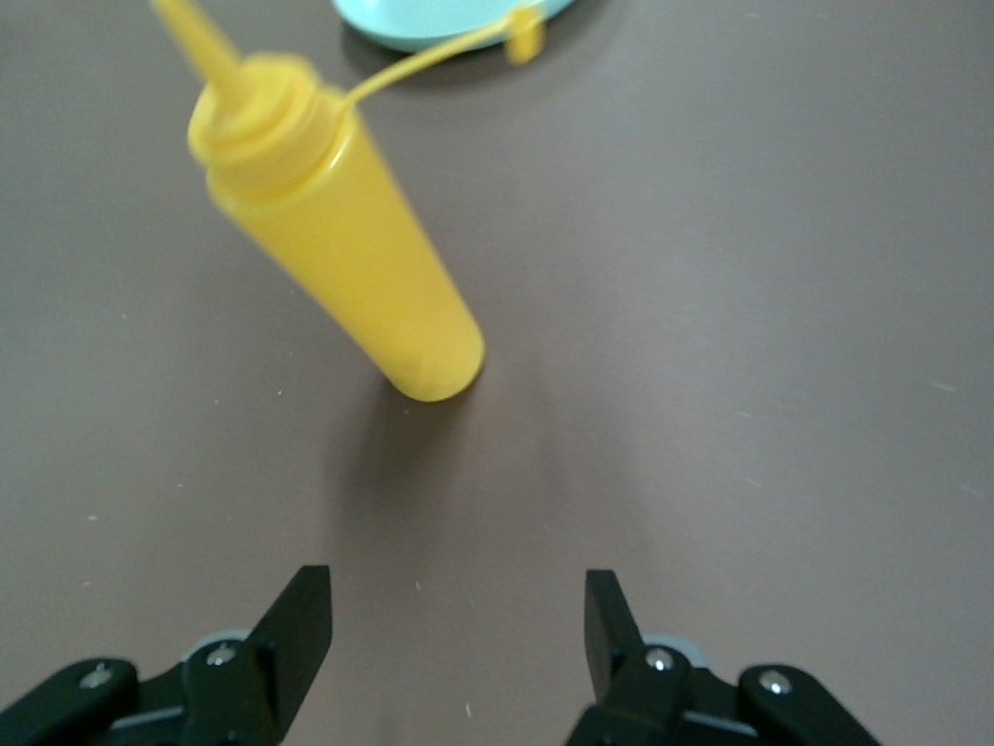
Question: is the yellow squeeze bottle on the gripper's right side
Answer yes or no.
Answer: No.

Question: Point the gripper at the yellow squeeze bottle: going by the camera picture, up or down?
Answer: Up from the camera's view.

